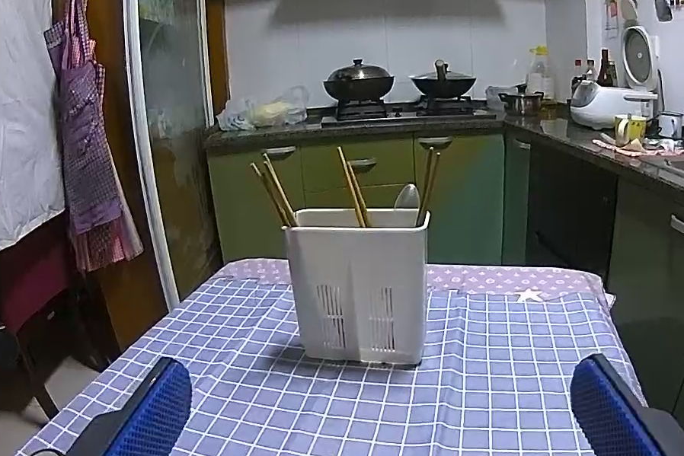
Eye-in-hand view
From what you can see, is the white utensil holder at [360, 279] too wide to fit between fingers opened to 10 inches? no
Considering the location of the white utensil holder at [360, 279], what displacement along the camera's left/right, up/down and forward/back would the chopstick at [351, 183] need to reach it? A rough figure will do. right by 0 inches / down by 4 inches / back by 2 inches
